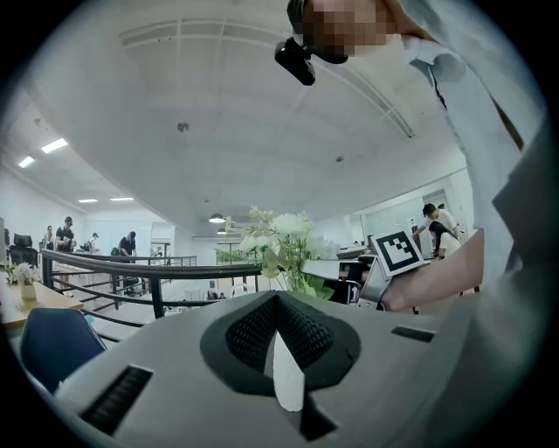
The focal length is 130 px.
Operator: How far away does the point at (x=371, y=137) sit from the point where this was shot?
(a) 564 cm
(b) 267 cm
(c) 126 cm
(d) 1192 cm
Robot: b
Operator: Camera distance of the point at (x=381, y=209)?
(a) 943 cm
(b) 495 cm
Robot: b
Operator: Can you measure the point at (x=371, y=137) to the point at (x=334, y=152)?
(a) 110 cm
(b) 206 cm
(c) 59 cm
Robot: a
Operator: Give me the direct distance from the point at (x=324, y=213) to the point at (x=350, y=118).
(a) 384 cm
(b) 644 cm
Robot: a
